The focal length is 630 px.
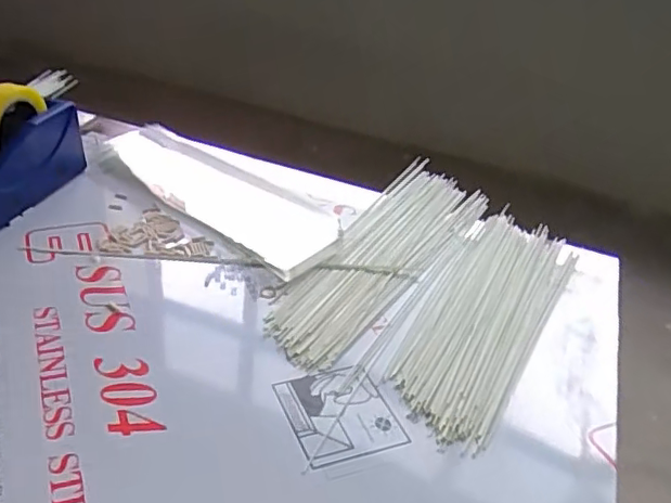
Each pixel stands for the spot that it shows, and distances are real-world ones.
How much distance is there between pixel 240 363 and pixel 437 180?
49.3cm

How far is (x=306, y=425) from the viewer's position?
0.533 meters

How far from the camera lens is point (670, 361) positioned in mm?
1490

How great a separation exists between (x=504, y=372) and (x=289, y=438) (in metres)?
0.224

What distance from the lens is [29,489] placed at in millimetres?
450

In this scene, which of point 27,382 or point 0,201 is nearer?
point 27,382

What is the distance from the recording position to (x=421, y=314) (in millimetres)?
683

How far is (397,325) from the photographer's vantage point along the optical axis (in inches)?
26.05

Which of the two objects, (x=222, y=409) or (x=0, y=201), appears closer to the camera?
(x=222, y=409)

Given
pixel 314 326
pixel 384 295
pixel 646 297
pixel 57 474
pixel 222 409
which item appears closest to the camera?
pixel 57 474

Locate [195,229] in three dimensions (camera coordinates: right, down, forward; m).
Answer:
(-0.173, -0.027, 0.768)

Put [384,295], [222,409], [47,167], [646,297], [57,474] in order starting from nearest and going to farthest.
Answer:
[57,474] → [222,409] → [384,295] → [47,167] → [646,297]

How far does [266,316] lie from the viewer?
2.113 feet

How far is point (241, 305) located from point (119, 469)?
235mm

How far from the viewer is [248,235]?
876mm

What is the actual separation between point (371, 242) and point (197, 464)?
383 millimetres

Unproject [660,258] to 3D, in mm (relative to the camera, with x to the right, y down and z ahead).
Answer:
(921, 20, 1880)

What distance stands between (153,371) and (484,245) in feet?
1.483

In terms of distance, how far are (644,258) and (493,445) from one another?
4.974 ft

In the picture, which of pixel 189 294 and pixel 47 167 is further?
pixel 47 167

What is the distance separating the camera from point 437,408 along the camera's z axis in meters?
0.564

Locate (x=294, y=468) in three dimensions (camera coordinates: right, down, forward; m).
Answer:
(-0.032, 0.169, 0.492)

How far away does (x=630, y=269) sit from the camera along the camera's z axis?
1770mm
